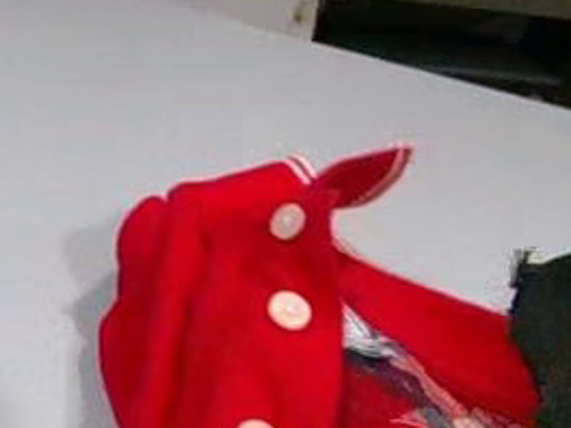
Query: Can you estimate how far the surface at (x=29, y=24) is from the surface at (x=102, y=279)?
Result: approx 30.8 centimetres
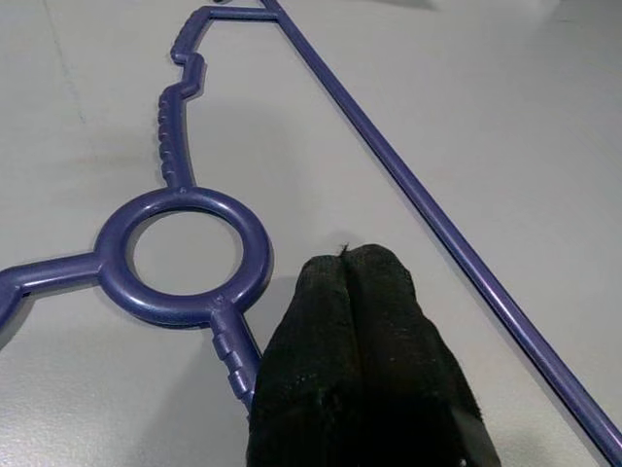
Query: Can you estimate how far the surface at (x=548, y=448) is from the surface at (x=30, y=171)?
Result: approx 16.1 centimetres
